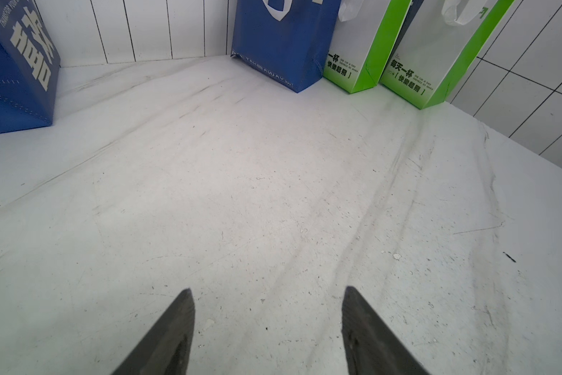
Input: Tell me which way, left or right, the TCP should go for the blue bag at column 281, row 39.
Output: right
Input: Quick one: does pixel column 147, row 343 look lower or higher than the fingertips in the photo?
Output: lower
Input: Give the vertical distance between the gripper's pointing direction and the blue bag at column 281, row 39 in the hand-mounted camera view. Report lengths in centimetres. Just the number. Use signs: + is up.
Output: 7
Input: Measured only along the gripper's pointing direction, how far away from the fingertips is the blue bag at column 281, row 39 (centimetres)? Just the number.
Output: 43
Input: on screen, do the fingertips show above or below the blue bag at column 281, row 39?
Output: below
